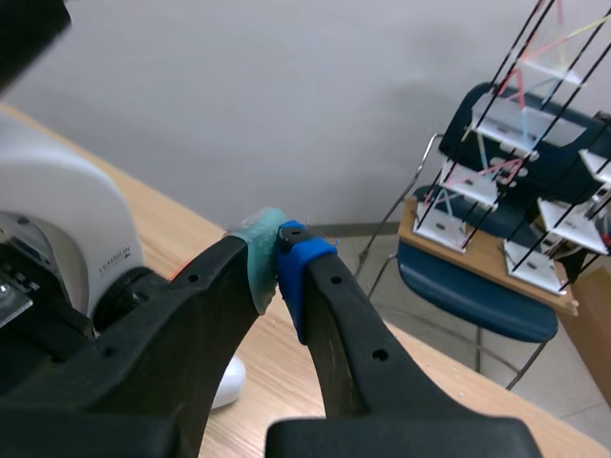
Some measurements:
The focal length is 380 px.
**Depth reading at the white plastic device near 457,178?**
Looks like 100.4 cm.

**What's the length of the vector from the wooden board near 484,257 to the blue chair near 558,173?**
About 33.4 cm.

